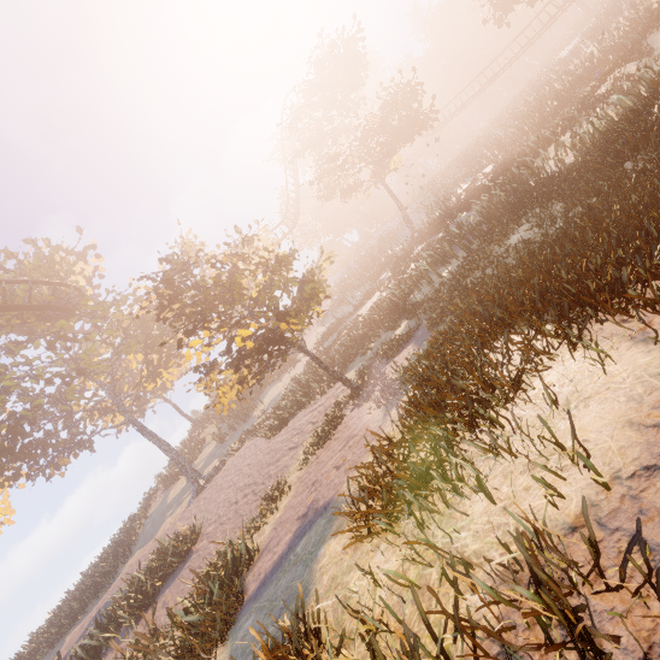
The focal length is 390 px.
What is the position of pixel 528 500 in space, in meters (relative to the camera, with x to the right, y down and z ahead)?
(1.42, 1.21, 2.71)

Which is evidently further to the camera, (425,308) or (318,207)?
(318,207)

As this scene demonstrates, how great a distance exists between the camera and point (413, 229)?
104ft

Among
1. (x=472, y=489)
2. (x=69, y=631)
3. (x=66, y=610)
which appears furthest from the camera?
(x=66, y=610)

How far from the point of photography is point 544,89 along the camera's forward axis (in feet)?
102

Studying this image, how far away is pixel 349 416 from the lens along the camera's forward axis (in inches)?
485

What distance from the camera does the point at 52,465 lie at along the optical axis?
27.0m

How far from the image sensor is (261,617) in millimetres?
5682

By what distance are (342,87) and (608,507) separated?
32.1 metres

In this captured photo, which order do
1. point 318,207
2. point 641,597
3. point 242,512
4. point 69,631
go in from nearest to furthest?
point 641,597 → point 242,512 → point 69,631 → point 318,207

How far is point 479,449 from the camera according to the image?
3.68 m

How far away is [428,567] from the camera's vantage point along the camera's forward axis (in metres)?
3.01

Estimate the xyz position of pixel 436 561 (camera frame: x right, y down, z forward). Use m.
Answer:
(0.83, 1.79, 2.98)

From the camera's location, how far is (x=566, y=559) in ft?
6.80

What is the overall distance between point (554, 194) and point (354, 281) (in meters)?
28.3

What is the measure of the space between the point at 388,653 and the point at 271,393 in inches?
1166

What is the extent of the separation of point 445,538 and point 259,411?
27949 mm

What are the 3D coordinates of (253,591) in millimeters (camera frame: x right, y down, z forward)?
(-1371, 4751, 7207)

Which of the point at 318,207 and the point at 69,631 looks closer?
the point at 69,631

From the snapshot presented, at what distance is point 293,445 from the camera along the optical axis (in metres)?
15.4

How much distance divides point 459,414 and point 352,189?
3049 centimetres

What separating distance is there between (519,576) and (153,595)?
15.5 m

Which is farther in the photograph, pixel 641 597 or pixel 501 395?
pixel 501 395
